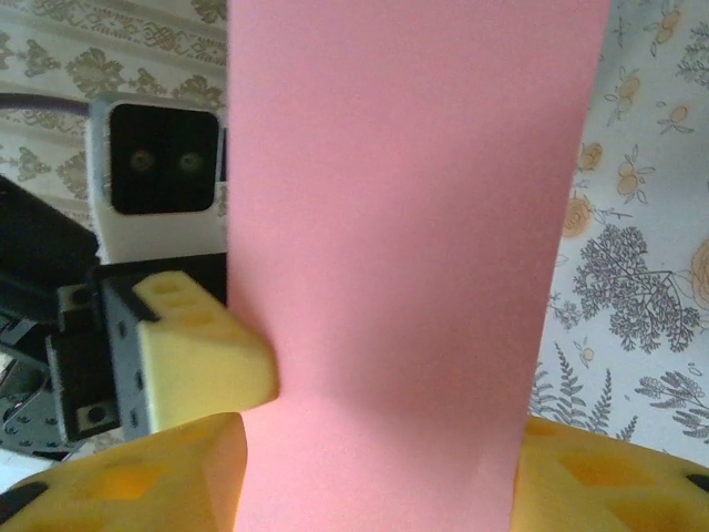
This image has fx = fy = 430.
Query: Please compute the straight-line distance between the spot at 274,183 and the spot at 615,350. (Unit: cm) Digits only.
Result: 22
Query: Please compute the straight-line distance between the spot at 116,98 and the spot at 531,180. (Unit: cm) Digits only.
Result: 15
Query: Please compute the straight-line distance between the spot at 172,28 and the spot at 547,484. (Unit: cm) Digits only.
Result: 72
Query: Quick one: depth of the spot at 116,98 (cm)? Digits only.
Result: 16
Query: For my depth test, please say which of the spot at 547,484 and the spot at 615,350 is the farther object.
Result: spot at 615,350
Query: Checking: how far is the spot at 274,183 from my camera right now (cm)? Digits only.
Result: 11
